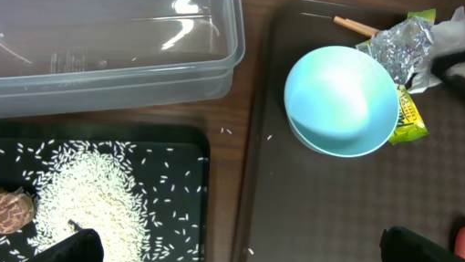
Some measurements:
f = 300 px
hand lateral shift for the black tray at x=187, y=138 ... left: 2.4 in
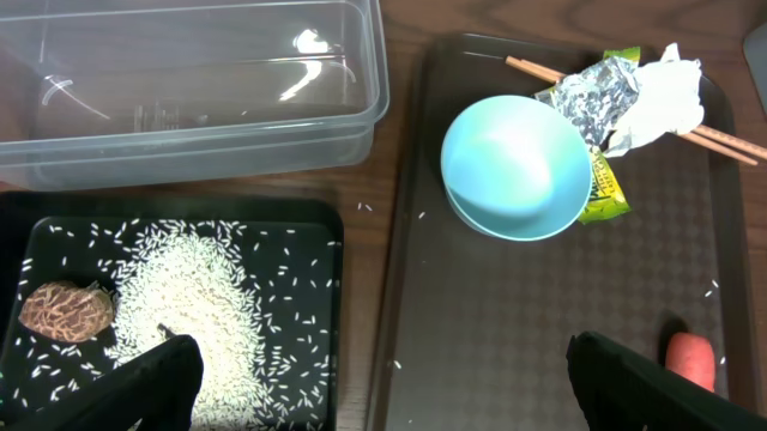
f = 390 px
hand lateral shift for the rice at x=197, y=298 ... left: 6.0 in
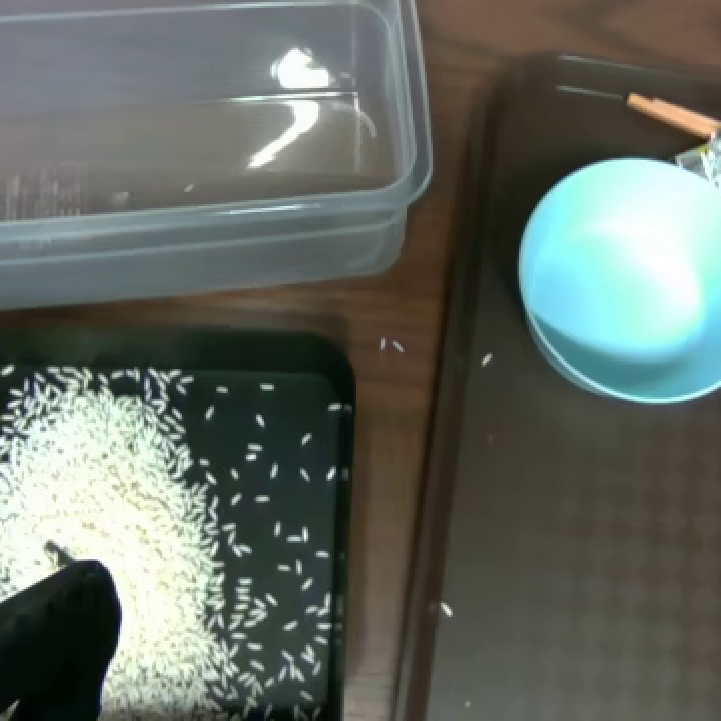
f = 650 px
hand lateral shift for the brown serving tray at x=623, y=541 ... right: 3.8 in
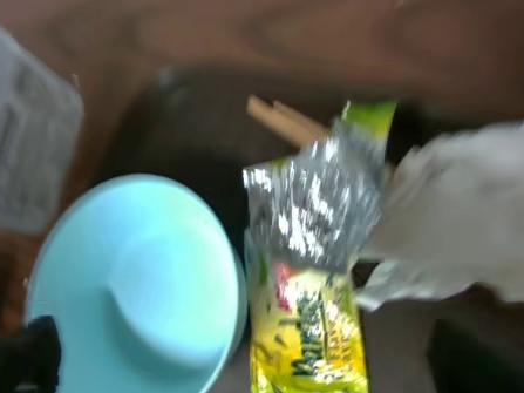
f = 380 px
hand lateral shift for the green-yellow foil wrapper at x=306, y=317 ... right: 1.1 in
